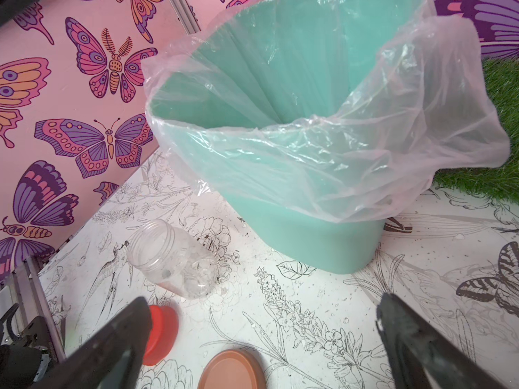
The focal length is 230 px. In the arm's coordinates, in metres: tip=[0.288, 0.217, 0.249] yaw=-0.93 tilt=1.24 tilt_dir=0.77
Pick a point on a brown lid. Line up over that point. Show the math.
Brown lid: pixel (233, 370)
Going straight down, the gripper lands at: (340, 376)
Offset right in the picture ≈ -0.123 m
Offset up in the picture ≈ 0.006 m
Picture right, in the arm's axes = (cos(yaw), sin(yaw)) = (cos(-0.93), sin(-0.93)) = (0.598, -0.802)
Picture up, in the arm's axes = (-sin(yaw), cos(yaw)) = (0.802, 0.598)
Move = offset right × picture right + offset up × picture up = -0.123 × (0.598, -0.802) + 0.006 × (0.802, 0.598) = (-0.069, 0.102) m
New position = tip + move = (0.288, 0.217) + (-0.069, 0.102) = (0.219, 0.319) m
Length of the move = √((-0.069)² + 0.102²) = 0.123 m
Lined up already (within 0.02 m)? 0.123 ≥ 0.02, so no
